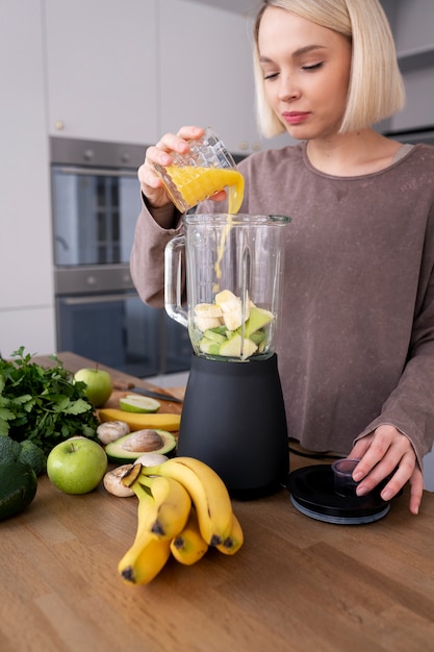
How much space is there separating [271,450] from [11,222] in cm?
201

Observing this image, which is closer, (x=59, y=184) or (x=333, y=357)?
(x=333, y=357)

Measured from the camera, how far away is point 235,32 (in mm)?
3051

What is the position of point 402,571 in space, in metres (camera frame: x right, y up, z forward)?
(0.20, -0.26, 0.66)

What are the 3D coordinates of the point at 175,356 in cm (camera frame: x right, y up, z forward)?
(-21, -16, 314)

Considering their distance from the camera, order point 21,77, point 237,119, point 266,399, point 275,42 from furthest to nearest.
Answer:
point 237,119, point 21,77, point 275,42, point 266,399

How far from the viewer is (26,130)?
250cm

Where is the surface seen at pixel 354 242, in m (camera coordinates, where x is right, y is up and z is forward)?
(0.25, 0.15, 1.14)

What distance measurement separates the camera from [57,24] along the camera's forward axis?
251 cm

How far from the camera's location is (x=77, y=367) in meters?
1.63

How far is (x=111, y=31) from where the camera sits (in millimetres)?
2650

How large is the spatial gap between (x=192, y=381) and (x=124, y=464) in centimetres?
20

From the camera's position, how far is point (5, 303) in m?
2.53

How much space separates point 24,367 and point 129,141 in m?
2.00

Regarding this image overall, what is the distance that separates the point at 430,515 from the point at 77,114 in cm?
232

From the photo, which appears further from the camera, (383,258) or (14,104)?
(14,104)

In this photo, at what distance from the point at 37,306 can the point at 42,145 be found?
668 millimetres

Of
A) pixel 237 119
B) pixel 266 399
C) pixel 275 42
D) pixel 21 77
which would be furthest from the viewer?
pixel 237 119

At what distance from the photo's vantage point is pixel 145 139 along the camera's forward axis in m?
2.84

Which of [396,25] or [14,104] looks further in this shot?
[396,25]

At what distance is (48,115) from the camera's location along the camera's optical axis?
2.55 m

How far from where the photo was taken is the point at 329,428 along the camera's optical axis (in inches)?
47.1

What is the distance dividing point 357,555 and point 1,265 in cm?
214
